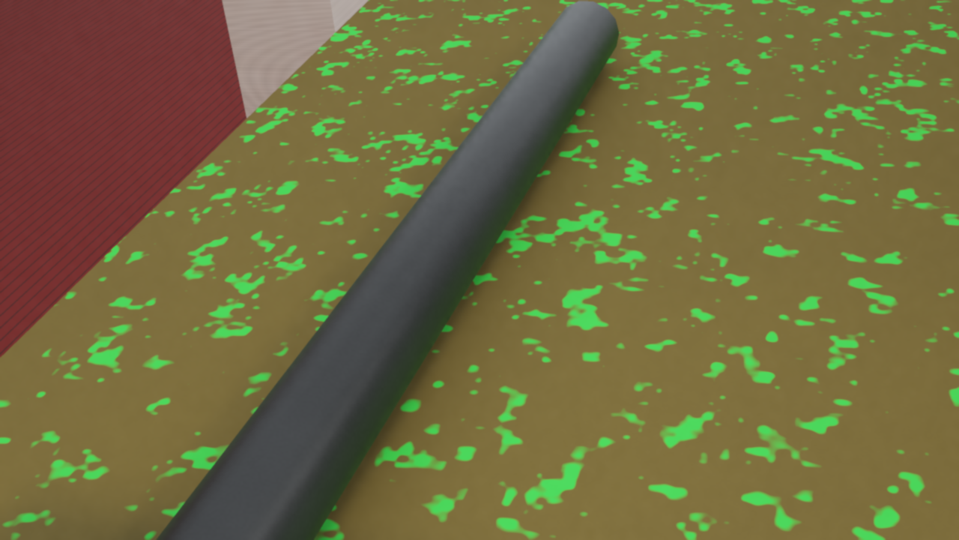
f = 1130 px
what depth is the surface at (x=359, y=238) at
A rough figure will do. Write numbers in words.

thirty-four centimetres

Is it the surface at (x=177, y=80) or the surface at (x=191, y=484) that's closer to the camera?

the surface at (x=191, y=484)

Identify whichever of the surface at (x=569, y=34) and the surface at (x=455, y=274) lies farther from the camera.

the surface at (x=569, y=34)

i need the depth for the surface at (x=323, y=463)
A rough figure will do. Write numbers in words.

twenty-two centimetres

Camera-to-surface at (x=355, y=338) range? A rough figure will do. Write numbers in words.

twenty-five centimetres

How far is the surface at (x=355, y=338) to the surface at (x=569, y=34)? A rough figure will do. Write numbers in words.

nineteen centimetres

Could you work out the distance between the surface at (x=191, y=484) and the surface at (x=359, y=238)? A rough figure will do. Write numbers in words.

eleven centimetres

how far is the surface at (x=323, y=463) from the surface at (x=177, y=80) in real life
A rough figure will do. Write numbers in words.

two hundred eighty-six centimetres

